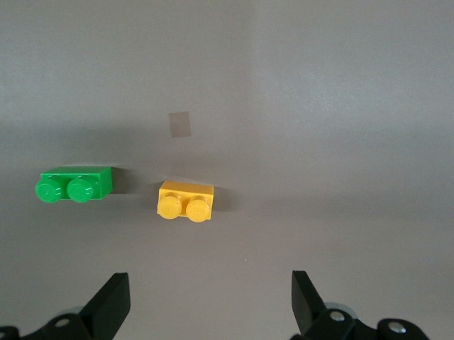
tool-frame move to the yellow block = left: 4 cm; up: 2 cm; forward: 15 cm
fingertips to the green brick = 19 cm
